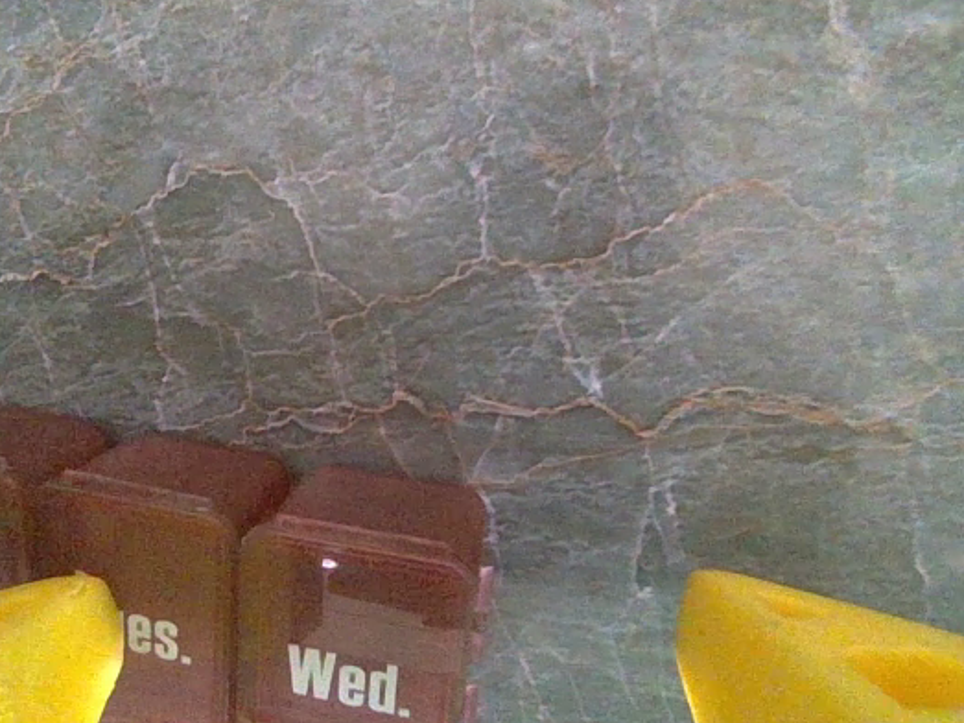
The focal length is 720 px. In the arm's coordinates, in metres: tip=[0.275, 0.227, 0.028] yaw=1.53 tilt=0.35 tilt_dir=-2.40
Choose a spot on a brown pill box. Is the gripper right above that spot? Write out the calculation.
Brown pill box: pixel (153, 517)
Going straight down, the gripper lands at: (391, 606)
Gap right in the image ~ -0.027 m
Gap up in the image ~ 0.014 m
Image right, in the arm's axes = (cos(yaw), sin(yaw)) = (cos(1.53), sin(1.53)) = (0.041, 0.999)
Image up, in the arm's axes = (-sin(yaw), cos(yaw)) = (-0.999, 0.041)
Move = gap right * image right + gap up * image up = -0.027 * (0.041, 0.999) + 0.014 * (-0.999, 0.041) = (-0.015, -0.026) m
New position = tip + move = (0.275, 0.227) + (-0.015, -0.026) = (0.260, 0.201) m
Distance to move = sqrt((-0.015)**2 + (-0.026)**2) = 0.030 m
Lined up (within 0.02 m)? 0.030 >= 0.02, so no
